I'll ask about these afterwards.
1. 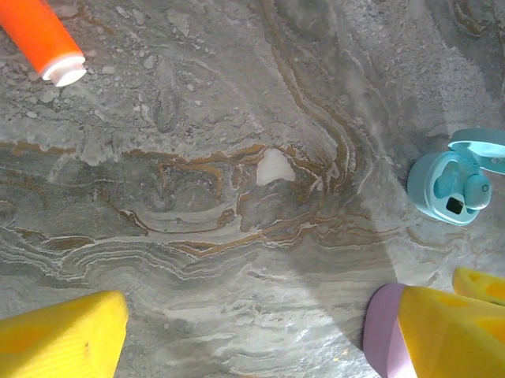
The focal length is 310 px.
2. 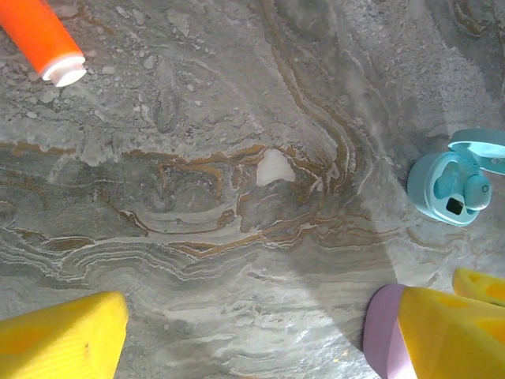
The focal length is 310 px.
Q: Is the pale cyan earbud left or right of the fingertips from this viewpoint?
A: Right.
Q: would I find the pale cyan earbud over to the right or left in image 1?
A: Right.
